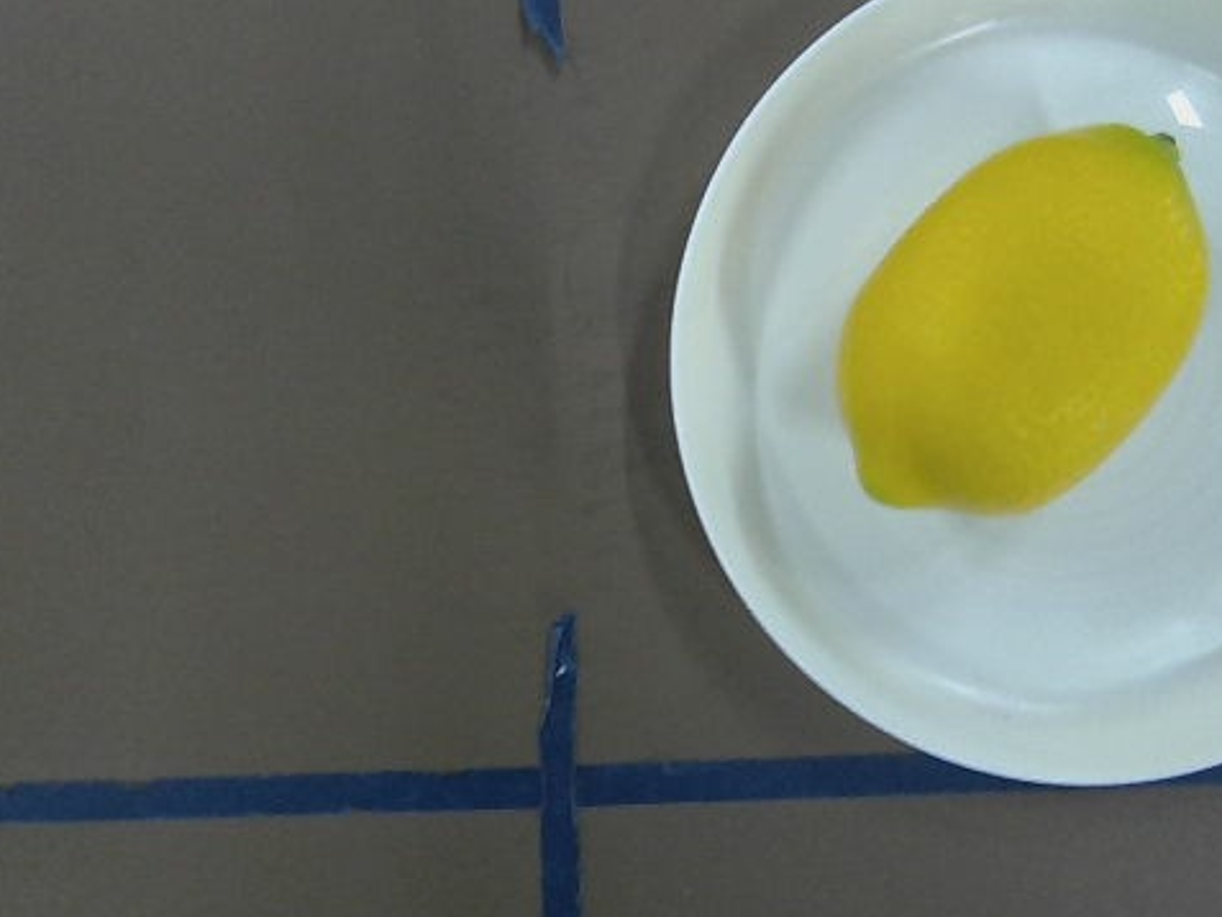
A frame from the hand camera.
Longest side of the lemon — how long?
(A) 23.6 centimetres
(B) 9.3 centimetres
(C) 14.8 centimetres
=> (B)
distance camera the lemon
(A) 4.9 centimetres
(B) 23.5 centimetres
(C) 10.8 centimetres
=> (B)
Could you work out the distance between the plate seen at (1143, 628) and the lemon seen at (1023, 326)?
(A) 9.2 centimetres
(B) 6.4 centimetres
=> (A)
depth from camera for the plate
(A) 133.4 centimetres
(B) 47.1 centimetres
(C) 28.0 centimetres
(D) 79.3 centimetres
=> (C)
Let's figure out how wide the lemon is.
(A) 11.4 centimetres
(B) 6.2 centimetres
=> (B)
